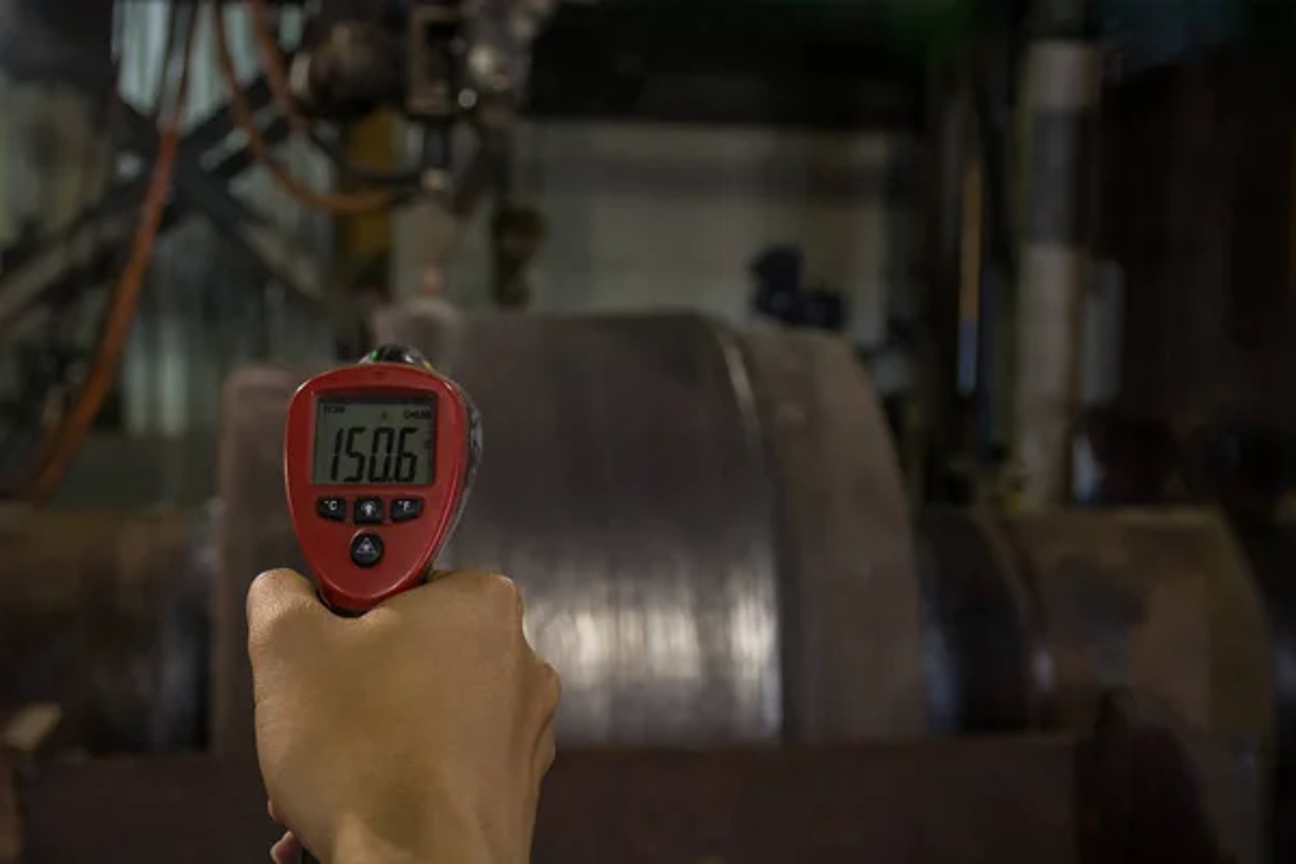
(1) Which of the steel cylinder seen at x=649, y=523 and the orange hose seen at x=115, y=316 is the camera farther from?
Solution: The orange hose sits farther back.
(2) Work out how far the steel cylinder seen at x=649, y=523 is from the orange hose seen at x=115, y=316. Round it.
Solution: Approximately 1.34 meters.
